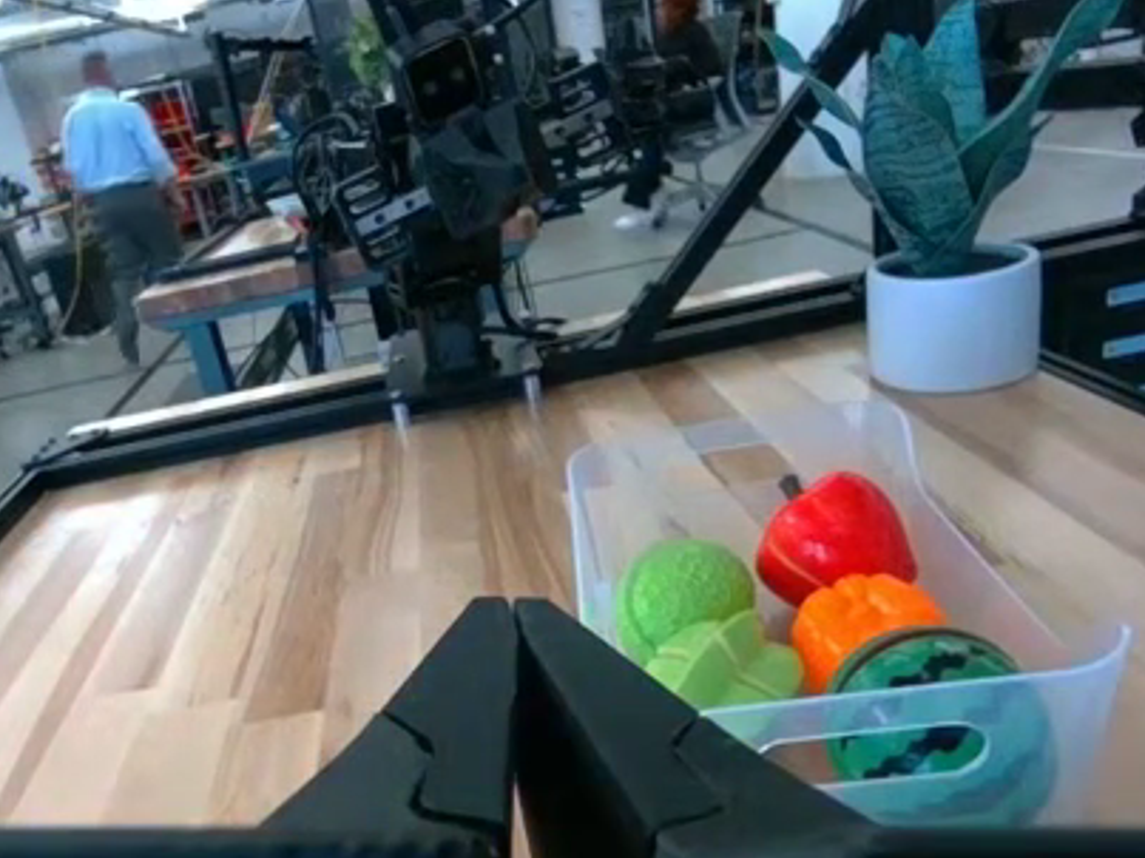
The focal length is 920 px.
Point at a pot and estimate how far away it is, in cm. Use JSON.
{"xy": [950, 325], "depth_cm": 55.5}
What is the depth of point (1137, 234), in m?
0.708
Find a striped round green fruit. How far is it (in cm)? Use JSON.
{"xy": [683, 586], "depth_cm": 35.0}
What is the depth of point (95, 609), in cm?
54.9
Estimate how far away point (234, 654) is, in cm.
47.2
